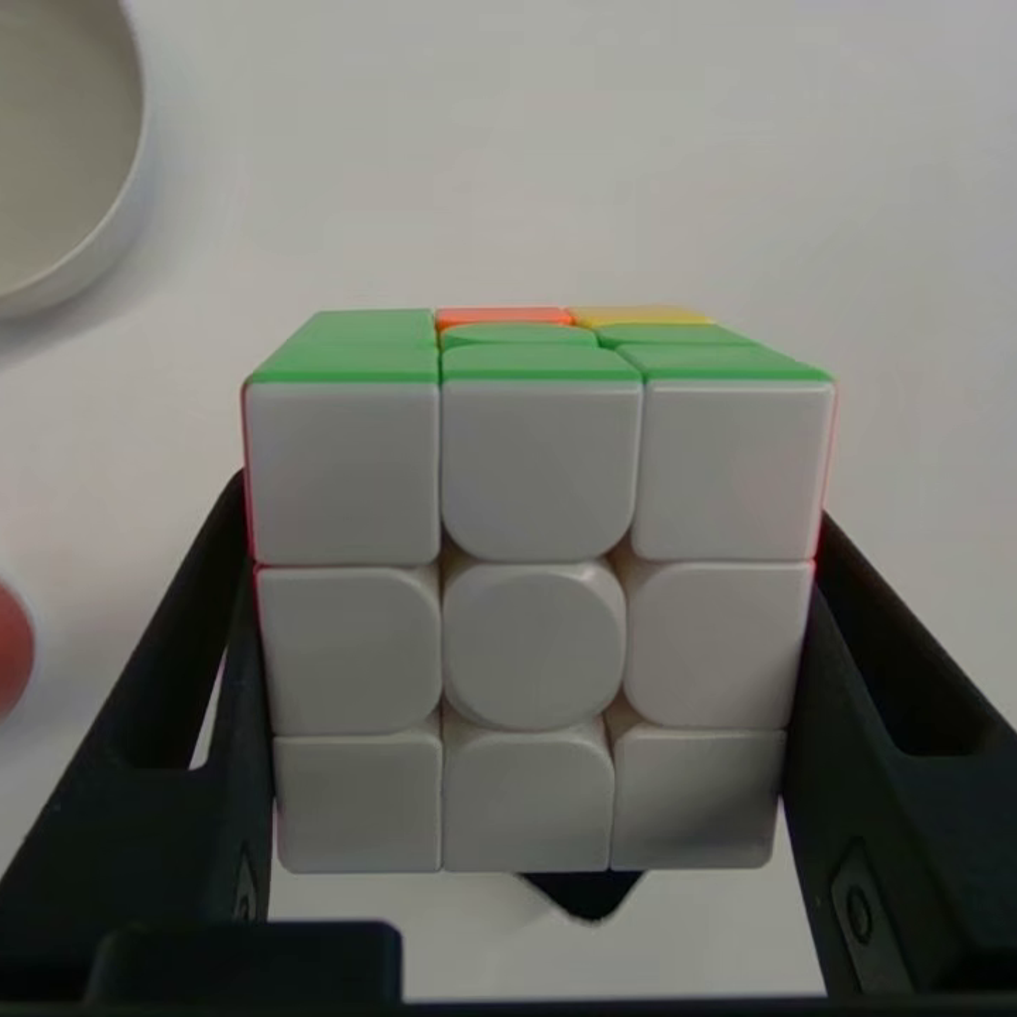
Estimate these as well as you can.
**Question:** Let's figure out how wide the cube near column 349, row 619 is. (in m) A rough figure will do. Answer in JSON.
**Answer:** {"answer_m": 0.02}

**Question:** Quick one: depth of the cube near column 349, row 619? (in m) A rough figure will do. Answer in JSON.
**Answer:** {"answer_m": 0.10}

